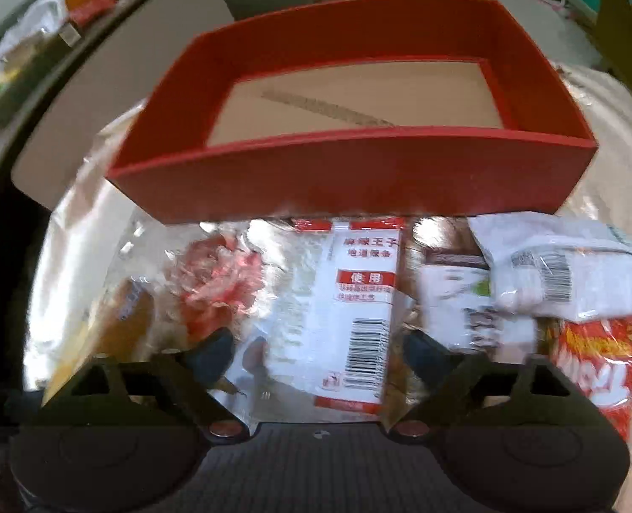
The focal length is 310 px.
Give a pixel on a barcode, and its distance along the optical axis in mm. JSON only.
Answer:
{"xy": [564, 269], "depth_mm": 113}

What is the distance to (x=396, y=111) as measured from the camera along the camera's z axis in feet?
0.700

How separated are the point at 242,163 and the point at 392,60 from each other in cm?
19.3

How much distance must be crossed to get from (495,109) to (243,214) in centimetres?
20.2

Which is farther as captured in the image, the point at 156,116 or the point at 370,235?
the point at 156,116

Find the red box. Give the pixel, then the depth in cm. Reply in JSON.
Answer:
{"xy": [343, 175], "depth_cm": 15.1}

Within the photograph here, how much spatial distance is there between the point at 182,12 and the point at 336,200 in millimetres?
535

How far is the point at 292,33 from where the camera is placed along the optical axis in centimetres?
23.2

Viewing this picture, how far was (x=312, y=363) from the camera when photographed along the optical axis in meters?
0.149

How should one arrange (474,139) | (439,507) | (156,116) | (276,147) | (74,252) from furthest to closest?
(74,252)
(156,116)
(276,147)
(474,139)
(439,507)

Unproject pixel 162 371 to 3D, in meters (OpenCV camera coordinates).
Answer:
(-0.044, 0.033, 0.078)

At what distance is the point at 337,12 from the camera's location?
0.209 meters

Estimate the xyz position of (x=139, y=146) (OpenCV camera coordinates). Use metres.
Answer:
(-0.126, -0.080, 0.191)

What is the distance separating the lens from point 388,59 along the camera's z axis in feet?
0.793

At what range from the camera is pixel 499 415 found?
0.173ft

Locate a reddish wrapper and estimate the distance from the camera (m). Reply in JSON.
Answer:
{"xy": [225, 281], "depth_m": 0.192}

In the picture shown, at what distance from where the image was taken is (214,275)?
19.6 cm

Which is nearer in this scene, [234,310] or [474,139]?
[474,139]

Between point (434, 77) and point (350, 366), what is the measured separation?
0.234 m

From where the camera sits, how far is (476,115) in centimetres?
19.5
